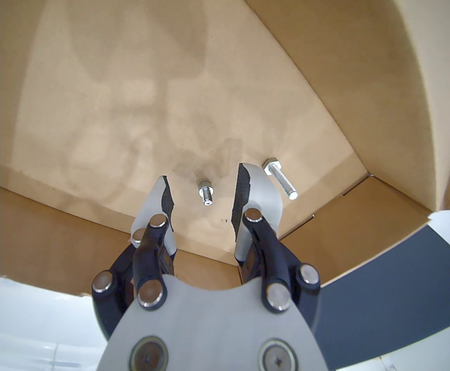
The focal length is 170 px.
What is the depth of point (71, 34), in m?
0.081
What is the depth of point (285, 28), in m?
0.081
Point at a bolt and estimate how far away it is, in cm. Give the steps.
Position in the image: (205, 193)
Edges: (206, 180), (206, 205)
Span in the image = 205 − 180 = 25 px
True span ≈ 2.1 cm
Distance = focal length × true span / span in the image = 170 × 2.1 / 25 = 14.3 cm
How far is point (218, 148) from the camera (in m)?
0.131
